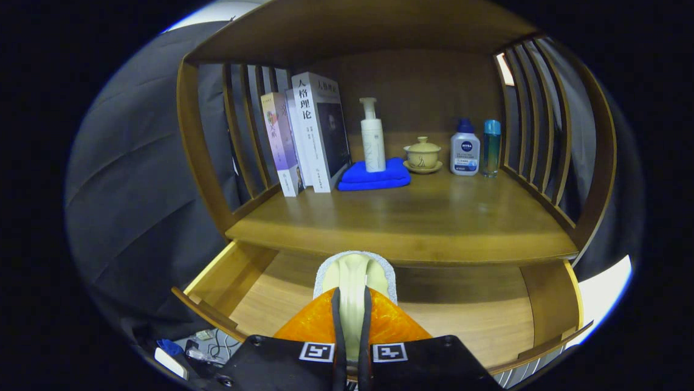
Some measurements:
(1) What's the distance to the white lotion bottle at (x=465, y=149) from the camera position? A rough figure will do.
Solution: 348 mm
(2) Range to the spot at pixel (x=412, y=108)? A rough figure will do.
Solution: 421 mm
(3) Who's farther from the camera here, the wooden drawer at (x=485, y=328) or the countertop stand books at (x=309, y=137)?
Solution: the countertop stand books
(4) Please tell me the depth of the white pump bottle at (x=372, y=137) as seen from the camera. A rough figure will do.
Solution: 390 mm
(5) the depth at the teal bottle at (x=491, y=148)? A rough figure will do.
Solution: 325 mm
